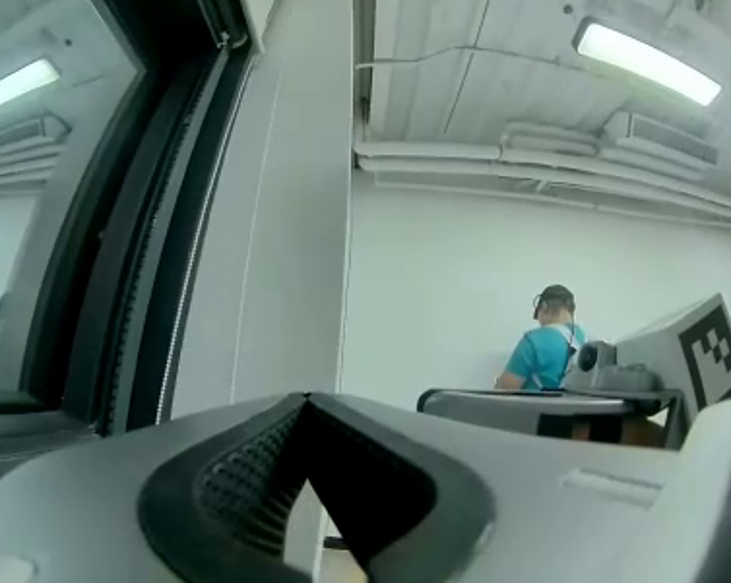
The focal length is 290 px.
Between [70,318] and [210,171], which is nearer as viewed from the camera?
[70,318]

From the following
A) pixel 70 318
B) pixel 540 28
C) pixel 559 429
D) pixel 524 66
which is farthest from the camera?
pixel 524 66

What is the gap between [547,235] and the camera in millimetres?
2107

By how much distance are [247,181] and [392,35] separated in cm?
135.7

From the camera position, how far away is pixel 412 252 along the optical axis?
2.059 metres

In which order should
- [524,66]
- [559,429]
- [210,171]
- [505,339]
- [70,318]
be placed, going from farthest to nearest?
[505,339] → [524,66] → [210,171] → [70,318] → [559,429]

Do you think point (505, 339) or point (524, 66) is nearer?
point (524, 66)

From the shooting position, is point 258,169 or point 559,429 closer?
point 559,429

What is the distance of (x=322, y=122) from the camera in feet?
1.525

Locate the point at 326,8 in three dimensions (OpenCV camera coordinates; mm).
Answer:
(-69, -747, 563)

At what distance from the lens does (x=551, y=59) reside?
4.162ft

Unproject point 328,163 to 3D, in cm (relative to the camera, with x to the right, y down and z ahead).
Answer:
(-5.6, -20.9, 44.5)

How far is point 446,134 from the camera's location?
193.5cm

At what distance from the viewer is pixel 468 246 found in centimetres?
207.4

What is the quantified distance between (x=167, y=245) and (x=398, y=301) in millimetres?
1710

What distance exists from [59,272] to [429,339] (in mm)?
1900

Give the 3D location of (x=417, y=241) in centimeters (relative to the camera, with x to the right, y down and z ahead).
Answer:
(37.7, -35.2, 207.5)

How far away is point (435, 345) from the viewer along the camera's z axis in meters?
1.939

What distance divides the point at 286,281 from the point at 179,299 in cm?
15.5

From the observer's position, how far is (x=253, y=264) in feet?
1.324

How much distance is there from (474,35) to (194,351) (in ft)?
6.118

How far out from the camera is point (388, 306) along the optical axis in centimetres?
198.2

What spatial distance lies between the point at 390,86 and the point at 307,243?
167.3 centimetres
